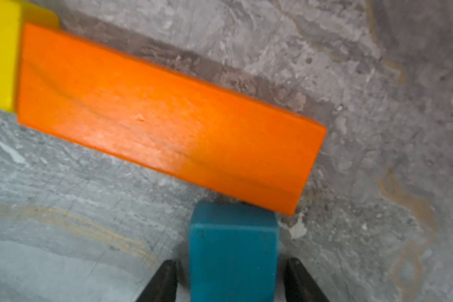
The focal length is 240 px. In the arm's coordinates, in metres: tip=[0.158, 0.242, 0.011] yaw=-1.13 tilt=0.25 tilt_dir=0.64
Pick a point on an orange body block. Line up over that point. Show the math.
Orange body block: pixel (97, 97)
Going straight down, the gripper lands at: (234, 274)
Offset right in the picture ≈ -0.040 m
Offset up in the picture ≈ 0.065 m
Picture right, in the arm's axes = (cos(yaw), sin(yaw)) = (cos(-1.13), sin(-1.13)) = (0.427, -0.904)
Picture up, in the arm's axes = (-sin(yaw), cos(yaw)) = (0.904, 0.427)
Move = offset right × picture right + offset up × picture up = -0.040 × (0.427, -0.904) + 0.065 × (0.904, 0.427) = (0.042, 0.064) m
New position = tip + move = (0.158, 0.242) + (0.042, 0.064) = (0.200, 0.306) m
Length of the move = √(0.042² + 0.064²) = 0.077 m
Already lined up (within 0.02 m)? 0.077 ≥ 0.02, so no
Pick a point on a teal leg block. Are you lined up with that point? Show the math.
Teal leg block: pixel (233, 231)
Going straight down, the gripper lands at: (234, 274)
Offset right in the picture ≈ 0.000 m
Offset up in the picture ≈ 0.025 m
Picture right, in the arm's axes = (cos(yaw), sin(yaw)) = (cos(-1.13), sin(-1.13)) = (0.427, -0.904)
Picture up, in the arm's axes = (-sin(yaw), cos(yaw)) = (0.904, 0.427)
Move = offset right × picture right + offset up × picture up = 0.000 × (0.427, -0.904) + 0.025 × (0.904, 0.427) = (0.023, 0.011) m
New position = tip + move = (0.158, 0.242) + (0.023, 0.011) = (0.181, 0.253) m
Length of the move = √(0.023² + 0.011²) = 0.025 m
Lined up (within 0.02 m)? 0.025 ≥ 0.02, so no
